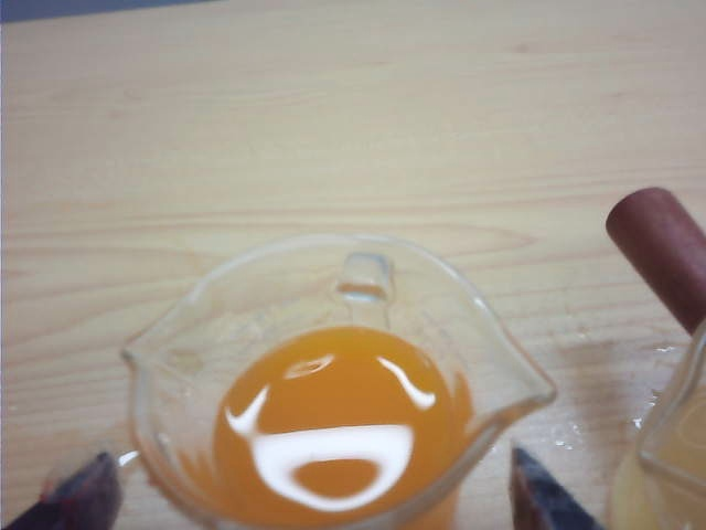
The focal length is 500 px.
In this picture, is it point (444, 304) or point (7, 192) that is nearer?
point (444, 304)

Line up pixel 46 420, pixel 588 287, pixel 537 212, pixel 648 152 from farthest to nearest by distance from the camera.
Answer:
1. pixel 648 152
2. pixel 537 212
3. pixel 588 287
4. pixel 46 420

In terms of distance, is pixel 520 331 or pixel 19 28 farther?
pixel 19 28

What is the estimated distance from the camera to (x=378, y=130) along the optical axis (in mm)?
267

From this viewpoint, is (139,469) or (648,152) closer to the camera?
(139,469)

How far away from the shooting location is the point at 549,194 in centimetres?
21.5

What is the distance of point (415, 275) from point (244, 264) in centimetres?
6.5

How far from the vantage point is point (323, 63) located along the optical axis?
342mm

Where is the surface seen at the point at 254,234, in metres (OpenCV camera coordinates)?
(-0.044, -0.012, 0.208)

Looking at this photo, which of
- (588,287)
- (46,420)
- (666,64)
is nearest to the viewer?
(46,420)

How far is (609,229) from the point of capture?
5.49 inches

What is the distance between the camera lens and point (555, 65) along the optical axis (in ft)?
1.025

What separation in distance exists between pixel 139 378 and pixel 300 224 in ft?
0.287

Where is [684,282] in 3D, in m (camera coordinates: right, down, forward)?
(0.075, 0.004, 0.116)

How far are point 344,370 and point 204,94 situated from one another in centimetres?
23.6

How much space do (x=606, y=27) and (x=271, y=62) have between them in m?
0.237

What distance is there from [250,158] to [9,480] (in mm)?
169

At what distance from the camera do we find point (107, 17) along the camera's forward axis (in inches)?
18.16

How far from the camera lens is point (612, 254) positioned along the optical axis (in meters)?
0.185

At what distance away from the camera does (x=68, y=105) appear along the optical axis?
0.319 meters

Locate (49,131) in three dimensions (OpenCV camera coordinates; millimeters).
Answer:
(-181, -77, 294)

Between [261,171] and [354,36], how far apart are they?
0.187 meters

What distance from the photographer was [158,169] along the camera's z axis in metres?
0.253
